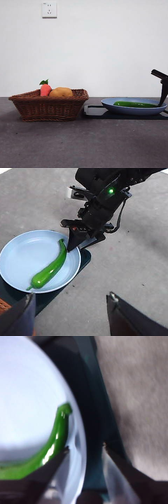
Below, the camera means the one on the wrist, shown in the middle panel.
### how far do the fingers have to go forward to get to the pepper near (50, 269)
15.5 in

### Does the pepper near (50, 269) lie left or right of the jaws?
Left

